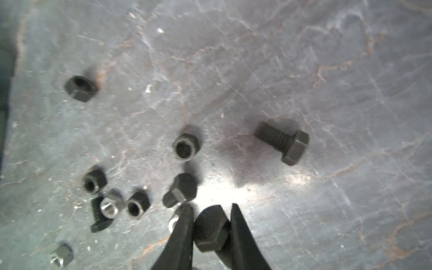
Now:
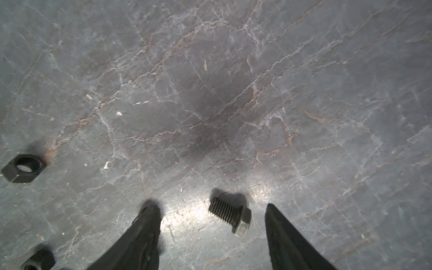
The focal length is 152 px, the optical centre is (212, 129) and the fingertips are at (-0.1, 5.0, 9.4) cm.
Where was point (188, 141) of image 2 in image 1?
[232, 57]
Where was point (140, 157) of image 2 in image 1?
[180, 78]
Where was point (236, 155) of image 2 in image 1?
[291, 71]
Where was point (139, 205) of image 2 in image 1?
[178, 132]
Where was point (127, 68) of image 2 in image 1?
out of view
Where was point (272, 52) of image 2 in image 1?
out of view
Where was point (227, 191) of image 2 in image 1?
[276, 117]
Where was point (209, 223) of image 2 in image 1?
[252, 155]
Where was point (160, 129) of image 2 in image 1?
[201, 45]
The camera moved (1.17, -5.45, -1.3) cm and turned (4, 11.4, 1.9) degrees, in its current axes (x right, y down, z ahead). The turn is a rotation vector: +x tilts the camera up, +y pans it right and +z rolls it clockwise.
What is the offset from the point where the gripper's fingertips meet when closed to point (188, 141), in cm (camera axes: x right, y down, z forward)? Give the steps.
Match in image 1: (232, 57)
Lens distortion: small
With the camera's turn undone = (232, 57) rotated by (-4, -11.4, -1.9) degrees = (199, 70)
Parallax in y = 70 - 141 = -71 px
Pixels from centre = 70 - 129 = -59 px
Depth = (focal length * move down - pixels from centre * move ahead) / parallax = (152 * (-5.45) - (-59) * (-1.3)) / (-71) = (-828.4 - 76.7) / (-71) = -905.1 / (-71) = 12.7 cm
Right of the camera = (x - centre x) * depth / focal length = (188 - 212) * 12.7 / 152 = -2.0 cm
Down from the camera = (y - centre y) * depth / focal length = (141 - 129) * 12.7 / 152 = 1.0 cm
From the fingertips = (right, down, depth) - fingertips = (-2.0, 1.0, 12.7) - (-0.1, 5.0, 9.4) = (-1.9, -4.0, 3.3) cm
Is that point where the fingertips would close? no
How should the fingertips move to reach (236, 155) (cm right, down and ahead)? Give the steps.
Match in image 1: (291, 71)
Lens distortion: small
With the camera's turn undone = (291, 71) rotated by (-4, -11.4, -1.9) degrees = (253, 85)
Parallax in y = 85 - 155 = -70 px
Pixels from centre = 85 - 129 = -44 px
Depth = (focal length * move down - pixels from centre * move ahead) / parallax = (152 * (-5.45) - (-44) * (-1.3)) / (-70) = (-828.4 - 57.2) / (-70) = -885.6 / (-70) = 12.7 cm
Right of the camera: about 2.0 cm
Down from the camera: about 2.0 cm
From the fingertips = (right, down, depth) - fingertips = (2.0, 2.0, 12.7) - (-0.1, 5.0, 9.4) = (2.1, -3.0, 3.3) cm
Is that point where the fingertips would close? no
